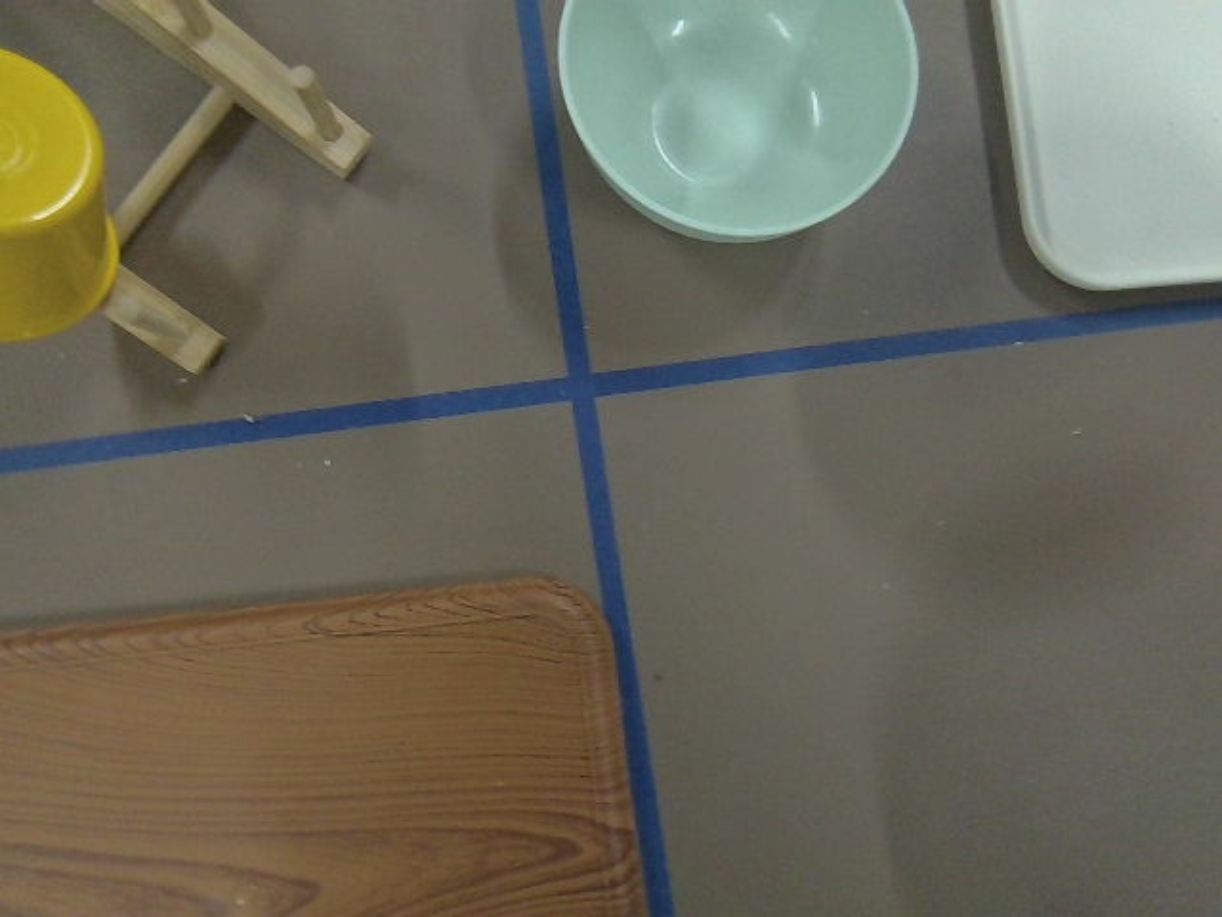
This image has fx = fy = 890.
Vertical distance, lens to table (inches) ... 14.5
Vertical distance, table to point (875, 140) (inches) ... 2.0
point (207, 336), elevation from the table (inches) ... 0.7
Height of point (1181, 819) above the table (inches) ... 0.0
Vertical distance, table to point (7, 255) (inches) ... 3.8
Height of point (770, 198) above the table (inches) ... 0.9
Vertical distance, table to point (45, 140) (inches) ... 3.9
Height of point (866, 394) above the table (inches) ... 0.0
